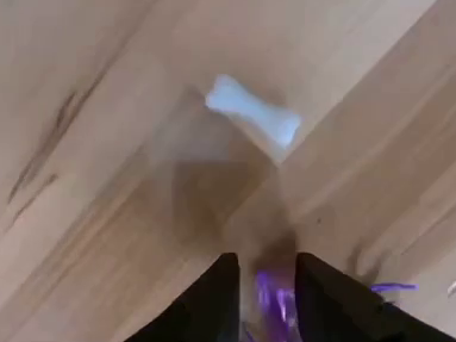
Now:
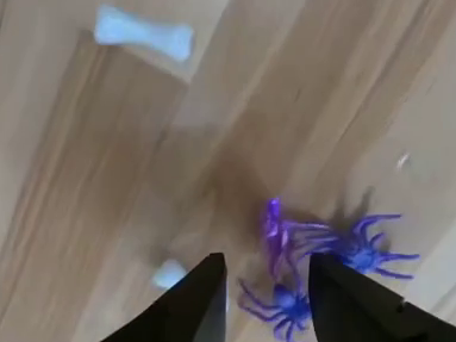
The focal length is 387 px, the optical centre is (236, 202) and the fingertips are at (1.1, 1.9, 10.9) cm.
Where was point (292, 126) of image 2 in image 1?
[361, 230]
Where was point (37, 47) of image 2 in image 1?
[142, 93]
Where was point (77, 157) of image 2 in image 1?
[144, 205]
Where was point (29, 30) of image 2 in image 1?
[140, 75]
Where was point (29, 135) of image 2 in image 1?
[103, 170]
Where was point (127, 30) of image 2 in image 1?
[240, 103]
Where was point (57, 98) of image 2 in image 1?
[145, 145]
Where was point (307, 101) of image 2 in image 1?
[382, 212]
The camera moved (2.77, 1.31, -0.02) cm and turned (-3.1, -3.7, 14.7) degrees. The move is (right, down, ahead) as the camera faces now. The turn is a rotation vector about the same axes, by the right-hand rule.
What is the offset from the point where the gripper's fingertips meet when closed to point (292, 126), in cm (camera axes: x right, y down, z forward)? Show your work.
In image 1: (361, 230)
Lens distortion: small
Corrected for the turn = (361, 230) rotated by (3.1, 3.7, -14.7) degrees = (389, 173)
Disparity in x = 389 - 292 = 97 px
Pixels from centre = 389 - 236 = 153 px
Depth = (focal length × move right - pixels from centre × move ahead) / disparity = (387 × 2.77 - 153 × (-0.02)) / 97 = (1071.99 - (-3.06)) / 97 = 1075.05 / 97 = 11.1 cm
Right of the camera = (x - centre x) × depth / focal length = (292 - 236) × 11.1 / 387 = 1.6 cm
Down from the camera = (y - centre y) × depth / focal length = (126 - 202) × 11.1 / 387 = -2.2 cm
Offset = (right, down, depth) - fingertips = (1.6, -2.2, 11.1) - (1.1, 1.9, 10.9) = (0.5, -4.1, 0.2) cm
Is that point where the fingertips would close? no
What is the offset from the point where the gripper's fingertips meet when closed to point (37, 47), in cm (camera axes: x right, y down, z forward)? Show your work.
In image 1: (142, 93)
Lens distortion: small
Corrected for the turn = (142, 93) rotated by (3.1, 3.7, -14.7) degrees = (140, 97)
Disparity in x = 140 - 37 = 103 px
Pixels from centre = 140 - 236 = -96 px
Depth = (focal length × move right - pixels from centre × move ahead) / disparity = (387 × 2.77 - (-96) × (-0.02)) / 103 = (1071.99 - 1.92) / 103 = 1070.07 / 103 = 10.4 cm
Right of the camera = (x - centre x) × depth / focal length = (37 - 236) × 10.4 / 387 = -5.3 cm
Down from the camera = (y - centre y) × depth / focal length = (47 - 202) × 10.4 / 387 = -4.2 cm
Offset = (right, down, depth) - fingertips = (-5.3, -4.2, 10.4) - (1.1, 1.9, 10.9) = (-6.4, -6.1, -0.5) cm
Is that point where the fingertips would close? no
